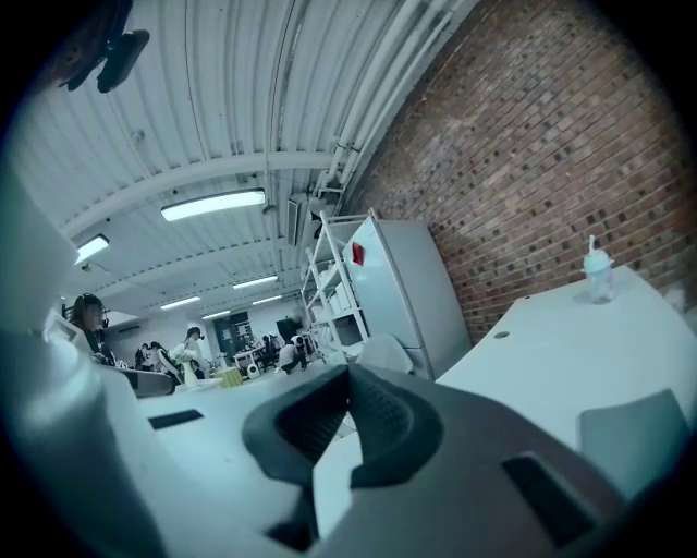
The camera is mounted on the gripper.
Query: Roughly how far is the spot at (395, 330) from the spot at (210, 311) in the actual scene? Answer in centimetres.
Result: 540.3 centimetres
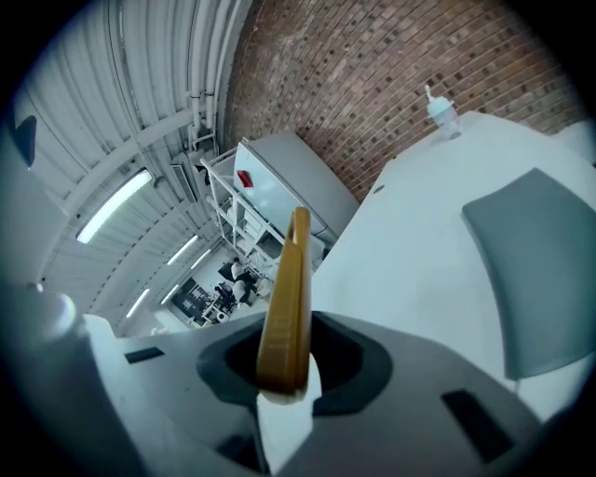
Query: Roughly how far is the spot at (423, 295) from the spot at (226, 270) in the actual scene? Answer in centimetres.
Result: 563.0 centimetres
